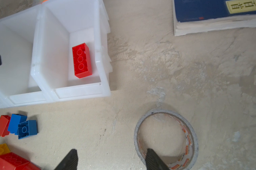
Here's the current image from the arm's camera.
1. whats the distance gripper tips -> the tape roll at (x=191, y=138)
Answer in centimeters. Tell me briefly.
Straight-line range from the fingertips to the tape roll at (x=191, y=138): 14.0 cm.
